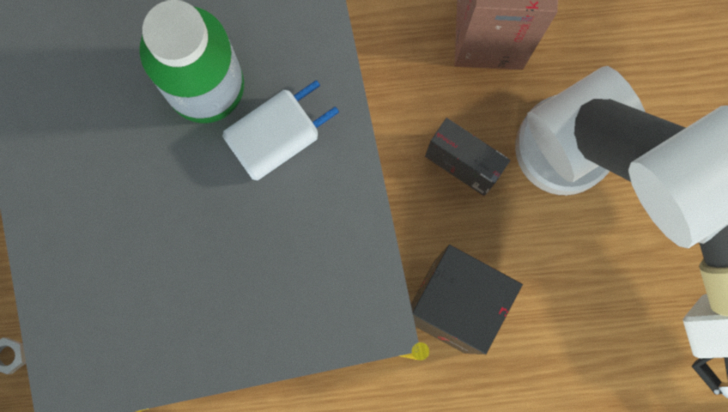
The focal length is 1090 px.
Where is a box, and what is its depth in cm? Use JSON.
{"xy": [464, 301], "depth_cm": 93.5}
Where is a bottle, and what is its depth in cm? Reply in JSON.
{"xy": [191, 61], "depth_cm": 54.0}
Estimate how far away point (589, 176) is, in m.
1.11
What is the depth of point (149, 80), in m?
0.64
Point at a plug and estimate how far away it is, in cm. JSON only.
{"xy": [274, 132], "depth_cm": 61.4}
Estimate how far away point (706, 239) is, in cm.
93.0
